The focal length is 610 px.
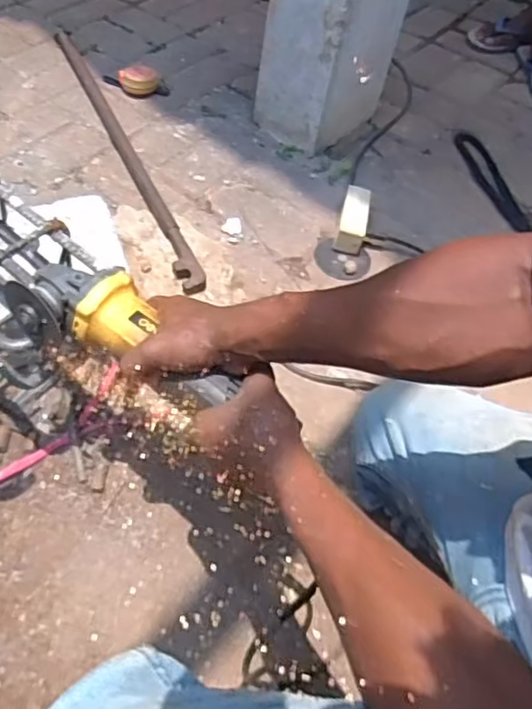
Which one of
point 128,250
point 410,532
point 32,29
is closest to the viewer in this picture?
point 410,532

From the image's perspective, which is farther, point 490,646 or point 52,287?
point 52,287

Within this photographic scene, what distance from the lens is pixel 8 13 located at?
139.5cm

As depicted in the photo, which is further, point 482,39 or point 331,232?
point 482,39

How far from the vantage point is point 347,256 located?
1.01 meters

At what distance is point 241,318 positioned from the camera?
0.48m

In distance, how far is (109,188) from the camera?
1.05 meters

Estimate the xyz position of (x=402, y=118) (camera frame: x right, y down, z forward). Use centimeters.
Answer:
(29.6, -51.6, 127.5)

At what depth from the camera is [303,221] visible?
3.448ft

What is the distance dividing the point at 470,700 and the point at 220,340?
261 mm

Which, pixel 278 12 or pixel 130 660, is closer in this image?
pixel 130 660

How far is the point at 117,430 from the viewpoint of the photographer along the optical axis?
0.80 m

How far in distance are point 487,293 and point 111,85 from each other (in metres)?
1.12

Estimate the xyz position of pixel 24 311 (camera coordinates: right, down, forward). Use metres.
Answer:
(-0.226, -0.043, 0.552)

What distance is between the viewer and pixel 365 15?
928 mm

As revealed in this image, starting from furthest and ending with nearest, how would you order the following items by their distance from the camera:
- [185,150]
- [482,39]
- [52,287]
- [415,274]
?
[482,39] → [185,150] → [52,287] → [415,274]

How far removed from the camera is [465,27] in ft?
5.26

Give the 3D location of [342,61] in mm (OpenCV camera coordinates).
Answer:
(136, -506, 978)

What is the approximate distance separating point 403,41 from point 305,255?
0.86 m

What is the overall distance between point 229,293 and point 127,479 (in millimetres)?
317

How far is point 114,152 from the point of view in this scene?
109.7cm

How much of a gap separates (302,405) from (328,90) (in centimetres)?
55.2

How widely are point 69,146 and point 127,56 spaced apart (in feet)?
1.29
